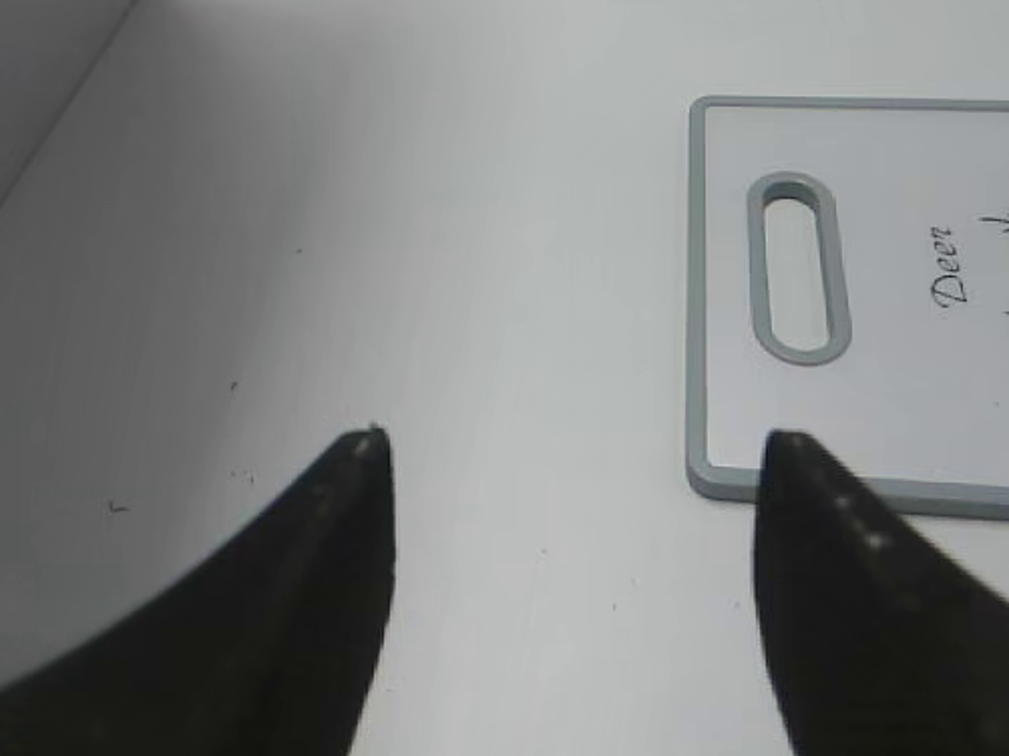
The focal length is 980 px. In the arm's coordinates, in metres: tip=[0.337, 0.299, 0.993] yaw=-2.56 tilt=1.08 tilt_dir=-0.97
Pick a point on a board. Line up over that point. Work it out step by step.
Board: at (911, 374)
Where the gripper would land: below the picture
Gap right in the picture ≈ 0.136 m
Gap up in the picture ≈ 0.172 m
Picture right, in the arm's axes = (cos(yaw), sin(yaw)) = (cos(-2.56), sin(-2.56)) = (-0.836, -0.549)
Picture up, in the arm's axes = (-sin(yaw), cos(yaw)) = (0.549, -0.836)
Move = gap right × picture right + gap up × picture up = 0.136 × (-0.836, -0.549) + 0.172 × (0.549, -0.836) = (-0.019, -0.218) m
Target = tip + move = (0.337, 0.299) + (-0.019, -0.218) = (0.318, 0.081) m
Distance to move = √((-0.019)² + (-0.218)²) = 0.219 m
Lined up to begin with (within 0.02 m)? 0.219 ≥ 0.02, so no
